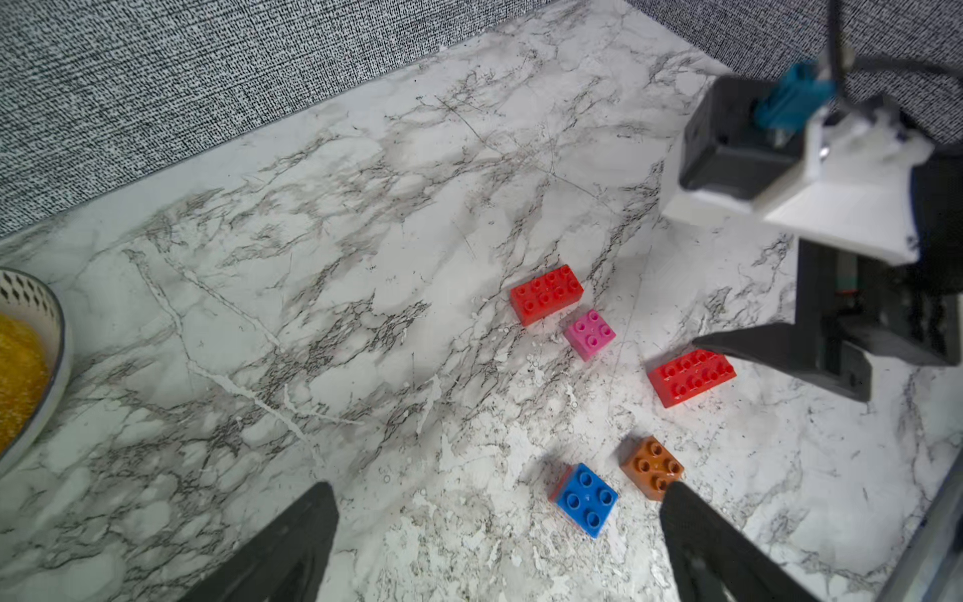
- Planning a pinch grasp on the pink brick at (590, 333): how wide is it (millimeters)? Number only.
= 35
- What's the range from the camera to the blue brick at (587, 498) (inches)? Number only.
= 8.9
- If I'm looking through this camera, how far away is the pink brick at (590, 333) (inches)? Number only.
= 11.5
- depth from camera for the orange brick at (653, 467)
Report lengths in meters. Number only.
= 0.251
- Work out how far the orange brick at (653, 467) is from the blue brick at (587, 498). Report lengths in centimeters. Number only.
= 6.3
